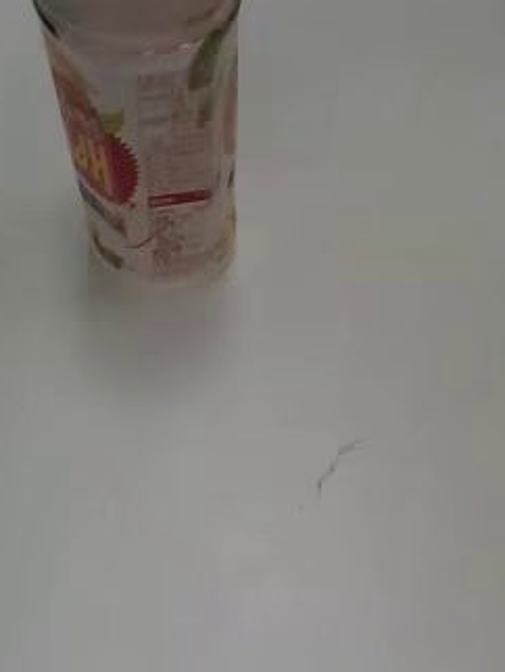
Prompt: I need to know: is the point at (282, 255) over 74 centimeters from the camera?
Response: no

Prompt: The point at (282, 255) to the point at (26, 220), how far, in centimeters?
Response: 12.2

Prompt: Is the point at (268, 314) less than 20 centimeters away from where the picture was taken?
Response: no

Prompt: Looking at this photo, what's the depth of the point at (26, 220), in centimeters?
Response: 40.4

Prompt: Is distance camera to the point at (132, 437) smaller than 60 centimeters?
Response: yes

Prompt: how far away is the point at (289, 451) from the camera in this shot
Give it in centimeters.
Response: 35.5

Prompt: Measured from the camera, is the point at (493, 660) farther than the point at (86, 259)?
Response: no

